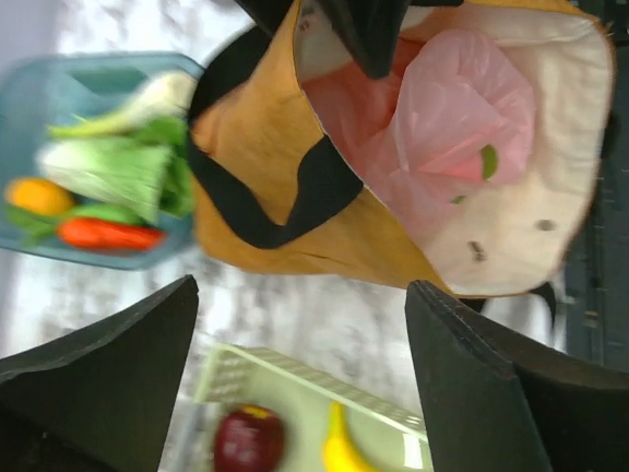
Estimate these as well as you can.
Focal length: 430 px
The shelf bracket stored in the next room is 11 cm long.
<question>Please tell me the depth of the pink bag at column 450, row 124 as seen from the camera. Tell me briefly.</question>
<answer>I'd say 312 millimetres.</answer>
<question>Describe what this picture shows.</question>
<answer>Two dark gripper fingers reach over a white surface with an orange-yellow fabric bag holding crumpled pink plastic, a blue-green bin of vegetable-like items, and a pale green bin with a dark red item and a yellow one.</answer>
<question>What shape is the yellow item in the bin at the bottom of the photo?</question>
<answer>It is long and narrow, like a banana.</answer>
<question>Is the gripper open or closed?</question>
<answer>It is open.</answer>
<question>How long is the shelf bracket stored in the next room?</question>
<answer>The shelf bracket is 11 cm long.</answer>
